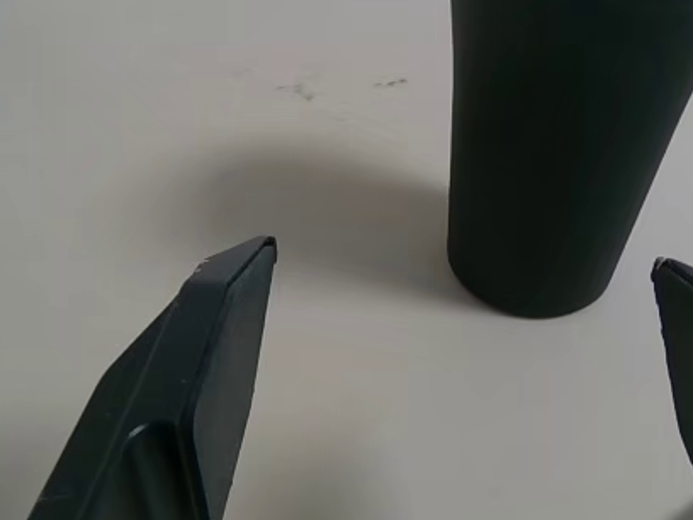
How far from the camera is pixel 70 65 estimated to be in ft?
1.339

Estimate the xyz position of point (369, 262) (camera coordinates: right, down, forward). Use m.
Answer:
(0.010, 0.001, 0.273)

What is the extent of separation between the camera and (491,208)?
0.676 feet

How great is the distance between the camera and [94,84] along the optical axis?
0.392 meters

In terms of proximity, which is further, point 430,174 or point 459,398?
point 430,174

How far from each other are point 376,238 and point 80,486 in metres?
0.218

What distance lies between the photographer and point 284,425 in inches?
8.73

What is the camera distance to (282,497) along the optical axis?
0.204 metres

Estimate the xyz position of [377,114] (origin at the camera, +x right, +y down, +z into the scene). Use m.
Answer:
(0.017, -0.078, 0.356)

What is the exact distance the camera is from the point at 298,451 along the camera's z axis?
0.702 ft

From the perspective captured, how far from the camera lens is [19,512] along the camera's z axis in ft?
0.653

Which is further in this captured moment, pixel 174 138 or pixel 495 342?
pixel 174 138

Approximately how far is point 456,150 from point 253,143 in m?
0.152

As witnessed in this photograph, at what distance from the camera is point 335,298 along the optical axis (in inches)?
10.27

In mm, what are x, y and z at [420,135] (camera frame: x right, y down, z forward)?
(38, -64, 339)

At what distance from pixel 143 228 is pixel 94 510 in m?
0.237

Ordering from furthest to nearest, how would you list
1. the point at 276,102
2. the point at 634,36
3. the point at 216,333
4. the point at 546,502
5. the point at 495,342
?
the point at 276,102 → the point at 495,342 → the point at 546,502 → the point at 634,36 → the point at 216,333

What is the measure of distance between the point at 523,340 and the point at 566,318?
20 mm

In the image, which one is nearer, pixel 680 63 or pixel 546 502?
pixel 680 63

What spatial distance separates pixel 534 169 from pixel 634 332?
0.091 metres

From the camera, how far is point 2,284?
0.275 m

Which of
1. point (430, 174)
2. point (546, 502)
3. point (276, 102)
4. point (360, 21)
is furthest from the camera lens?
point (360, 21)

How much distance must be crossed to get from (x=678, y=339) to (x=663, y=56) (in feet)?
0.259
